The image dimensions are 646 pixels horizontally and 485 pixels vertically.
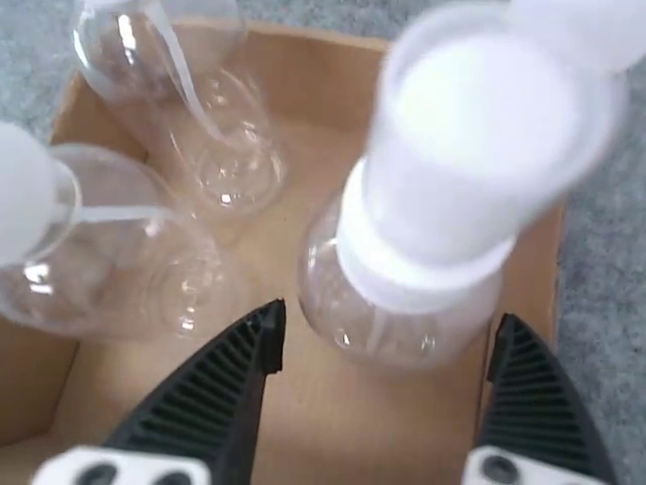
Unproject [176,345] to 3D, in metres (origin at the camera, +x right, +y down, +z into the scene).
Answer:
(-0.064, 0.042, 0.187)

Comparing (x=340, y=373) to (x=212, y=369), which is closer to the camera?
(x=212, y=369)

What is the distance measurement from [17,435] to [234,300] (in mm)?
94

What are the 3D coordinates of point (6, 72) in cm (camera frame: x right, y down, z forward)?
(-16.8, -8.8, 23.2)

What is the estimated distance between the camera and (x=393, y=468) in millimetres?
172

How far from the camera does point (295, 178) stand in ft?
0.679

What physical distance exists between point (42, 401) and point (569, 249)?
8.64 inches

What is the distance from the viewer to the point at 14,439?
0.559ft

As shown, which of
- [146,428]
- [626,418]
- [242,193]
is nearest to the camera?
[146,428]

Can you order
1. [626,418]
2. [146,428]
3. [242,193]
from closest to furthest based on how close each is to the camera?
[146,428], [626,418], [242,193]

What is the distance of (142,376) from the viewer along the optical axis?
0.612 ft

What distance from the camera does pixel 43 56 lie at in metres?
0.235

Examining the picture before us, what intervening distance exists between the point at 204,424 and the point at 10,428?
0.428ft

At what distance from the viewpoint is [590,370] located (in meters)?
0.172

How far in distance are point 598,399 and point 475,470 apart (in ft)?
0.404

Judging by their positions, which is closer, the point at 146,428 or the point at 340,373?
the point at 146,428

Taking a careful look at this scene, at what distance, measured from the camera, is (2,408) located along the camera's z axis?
6.34 inches

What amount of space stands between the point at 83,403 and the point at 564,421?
178 mm

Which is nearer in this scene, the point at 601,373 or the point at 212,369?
the point at 212,369

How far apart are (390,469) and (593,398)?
0.080m

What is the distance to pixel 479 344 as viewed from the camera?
185 millimetres

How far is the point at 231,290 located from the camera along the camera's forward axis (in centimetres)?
19.0

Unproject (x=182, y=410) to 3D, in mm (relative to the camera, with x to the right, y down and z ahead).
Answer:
(-28, 32, 86)
